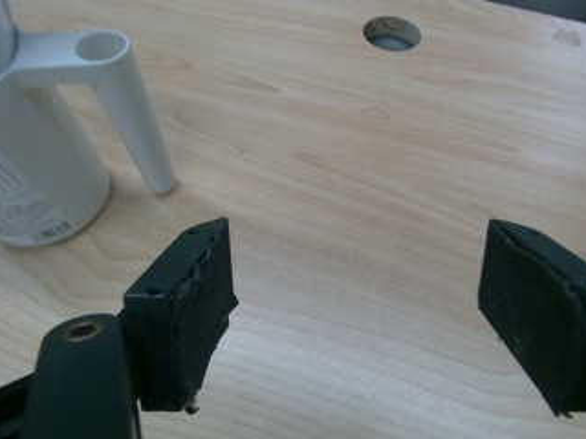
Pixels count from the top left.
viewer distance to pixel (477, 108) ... 284 millimeters
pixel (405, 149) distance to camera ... 265 millimeters
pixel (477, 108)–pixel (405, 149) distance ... 72 millimeters
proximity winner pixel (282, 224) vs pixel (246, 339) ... pixel (246, 339)
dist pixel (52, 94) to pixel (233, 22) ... 200 millimeters
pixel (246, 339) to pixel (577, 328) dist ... 160 millimeters
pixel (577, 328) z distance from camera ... 64 millimeters
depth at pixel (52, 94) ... 183 millimeters
